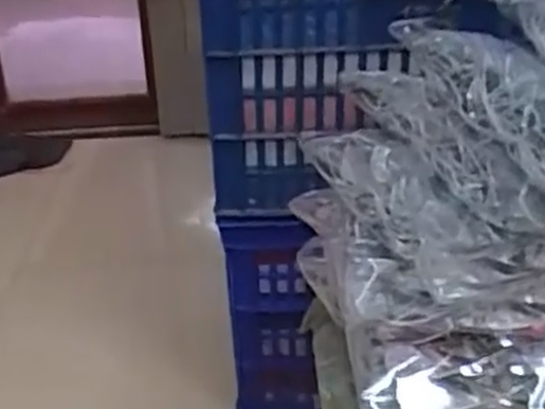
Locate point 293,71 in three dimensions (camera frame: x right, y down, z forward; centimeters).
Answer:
(2.7, -19.7, 118.7)

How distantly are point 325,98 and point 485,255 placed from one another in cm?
70.5

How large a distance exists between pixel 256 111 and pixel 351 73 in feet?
0.518

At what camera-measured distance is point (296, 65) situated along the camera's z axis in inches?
46.46

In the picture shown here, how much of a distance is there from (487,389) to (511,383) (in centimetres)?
1.5

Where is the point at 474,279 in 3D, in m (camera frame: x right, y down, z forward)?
(0.119, 0.046, 0.488)

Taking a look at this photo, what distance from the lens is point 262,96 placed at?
118.5cm

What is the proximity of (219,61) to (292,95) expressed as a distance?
0.128 m

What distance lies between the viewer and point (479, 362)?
0.503m

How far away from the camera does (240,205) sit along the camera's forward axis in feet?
4.085

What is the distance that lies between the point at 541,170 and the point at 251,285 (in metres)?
0.909

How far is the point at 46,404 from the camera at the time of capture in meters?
2.145

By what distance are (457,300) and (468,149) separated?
0.091 m

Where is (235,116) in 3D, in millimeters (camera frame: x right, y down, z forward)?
(-64, -143, 1277)

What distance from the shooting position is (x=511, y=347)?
0.505 meters

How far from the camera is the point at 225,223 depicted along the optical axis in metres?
1.255

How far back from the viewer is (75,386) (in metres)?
2.142

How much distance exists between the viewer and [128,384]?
2131 millimetres
